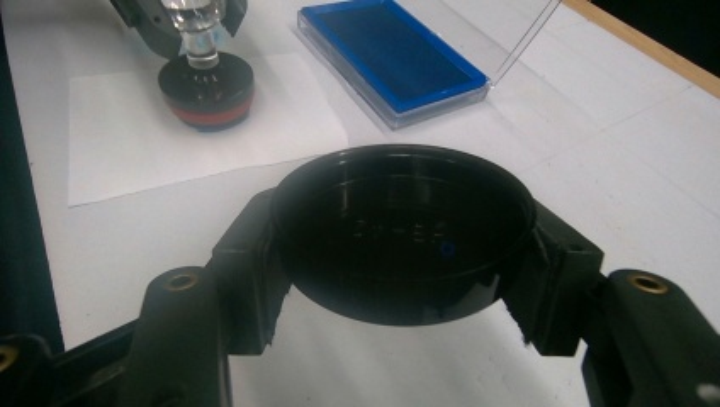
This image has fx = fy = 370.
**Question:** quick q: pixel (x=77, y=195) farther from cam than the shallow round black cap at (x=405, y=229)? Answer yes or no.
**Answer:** Yes.

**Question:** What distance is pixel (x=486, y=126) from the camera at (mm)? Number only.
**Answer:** 262

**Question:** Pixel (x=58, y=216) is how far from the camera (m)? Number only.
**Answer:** 0.176

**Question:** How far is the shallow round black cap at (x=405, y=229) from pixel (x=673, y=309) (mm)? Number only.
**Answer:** 69

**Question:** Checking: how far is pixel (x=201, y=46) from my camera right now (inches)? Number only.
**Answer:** 7.5

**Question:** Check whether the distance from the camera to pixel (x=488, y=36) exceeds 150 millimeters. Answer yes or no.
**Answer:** Yes.

